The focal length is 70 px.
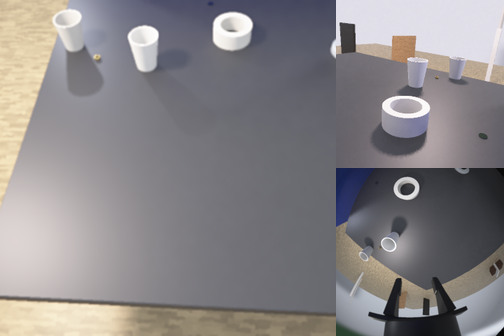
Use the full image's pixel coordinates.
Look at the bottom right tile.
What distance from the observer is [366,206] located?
28.9 centimetres

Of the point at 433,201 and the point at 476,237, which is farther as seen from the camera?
the point at 476,237

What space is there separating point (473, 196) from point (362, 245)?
2.722 ft

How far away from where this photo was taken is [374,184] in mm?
216

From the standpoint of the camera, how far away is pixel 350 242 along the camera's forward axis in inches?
44.29

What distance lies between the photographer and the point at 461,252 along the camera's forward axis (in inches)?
18.92

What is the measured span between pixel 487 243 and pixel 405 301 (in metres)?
2.44

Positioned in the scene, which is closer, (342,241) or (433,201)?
(433,201)

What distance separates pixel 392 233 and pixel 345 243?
71.93 inches

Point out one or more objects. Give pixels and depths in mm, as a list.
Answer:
- cup (389, 242): 392 mm

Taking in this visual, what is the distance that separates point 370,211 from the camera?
0.31 metres

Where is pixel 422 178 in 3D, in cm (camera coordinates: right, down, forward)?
(2.8, -34.7, 22.6)

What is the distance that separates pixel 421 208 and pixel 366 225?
36.2cm

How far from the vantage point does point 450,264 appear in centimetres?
54.9

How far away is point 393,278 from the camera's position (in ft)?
5.86

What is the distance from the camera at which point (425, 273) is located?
2.020 ft

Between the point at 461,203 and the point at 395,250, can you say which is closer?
the point at 461,203

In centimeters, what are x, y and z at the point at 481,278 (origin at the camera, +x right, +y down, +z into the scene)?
(216.1, 88.6, 185.1)
